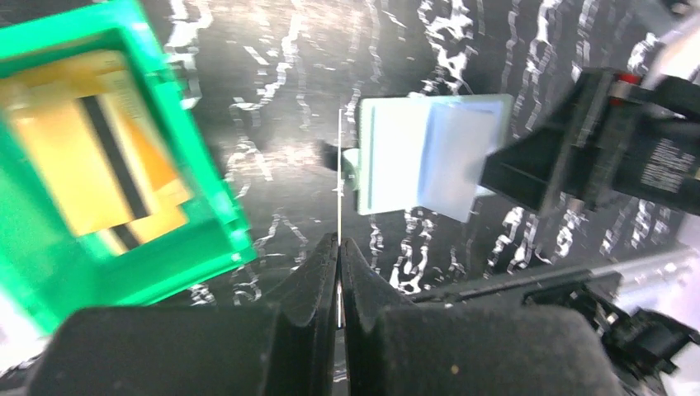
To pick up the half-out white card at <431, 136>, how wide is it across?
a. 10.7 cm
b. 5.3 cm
a
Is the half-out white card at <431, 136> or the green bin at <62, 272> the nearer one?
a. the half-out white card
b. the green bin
b
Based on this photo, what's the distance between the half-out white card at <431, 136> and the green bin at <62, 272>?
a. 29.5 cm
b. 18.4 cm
a
